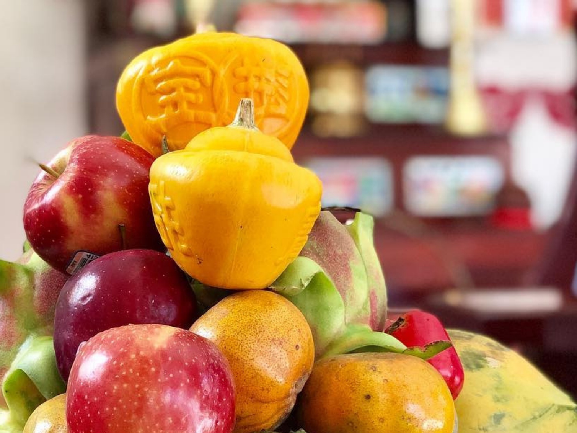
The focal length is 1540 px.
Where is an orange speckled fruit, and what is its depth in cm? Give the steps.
Pixel: (381, 408)
Edges: (304, 386), (451, 429)
Size in the image = sqrt((451 - 304)^2 + (429 - 386)^2) = 153 px
Real size ≈ 7.7 cm
Distance = focal length * real size / size in the image = 1540 * 7.7 / 153 = 77.5 cm
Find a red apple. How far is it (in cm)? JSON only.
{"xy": [150, 407], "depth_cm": 69.7}
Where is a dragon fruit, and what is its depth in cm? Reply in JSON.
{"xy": [5, 334], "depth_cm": 85.9}
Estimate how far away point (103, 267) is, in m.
0.783
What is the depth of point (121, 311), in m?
0.771
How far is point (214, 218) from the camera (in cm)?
75.5
